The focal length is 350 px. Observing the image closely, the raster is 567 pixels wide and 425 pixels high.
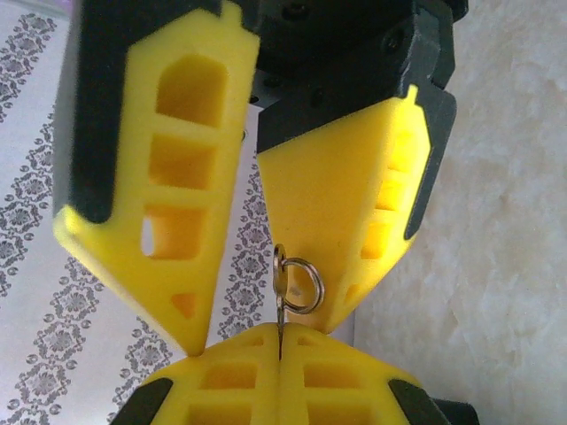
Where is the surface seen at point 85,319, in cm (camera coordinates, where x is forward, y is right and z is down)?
(55.3, -30.7, 16.6)

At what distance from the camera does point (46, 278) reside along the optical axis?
1.843ft

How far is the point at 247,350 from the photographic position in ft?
0.25

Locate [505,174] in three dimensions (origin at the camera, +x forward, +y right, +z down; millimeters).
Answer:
(364, 241, -43)

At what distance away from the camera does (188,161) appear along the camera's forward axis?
0.06m

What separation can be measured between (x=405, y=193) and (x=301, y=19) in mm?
50

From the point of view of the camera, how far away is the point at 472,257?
1.258 feet

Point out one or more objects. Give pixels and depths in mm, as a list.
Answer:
- small pale metal key (282, 293): 94 mm

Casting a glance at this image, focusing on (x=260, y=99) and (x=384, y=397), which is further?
(x=260, y=99)

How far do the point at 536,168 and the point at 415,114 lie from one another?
32.9 cm

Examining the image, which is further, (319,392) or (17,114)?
(17,114)

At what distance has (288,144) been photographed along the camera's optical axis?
11.0cm

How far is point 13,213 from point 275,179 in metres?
0.65

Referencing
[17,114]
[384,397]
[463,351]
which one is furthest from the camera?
[17,114]

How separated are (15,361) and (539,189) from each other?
0.70 meters

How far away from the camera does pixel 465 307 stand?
377 mm

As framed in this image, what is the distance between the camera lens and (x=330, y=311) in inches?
3.46

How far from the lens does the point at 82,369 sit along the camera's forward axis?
1.727 feet
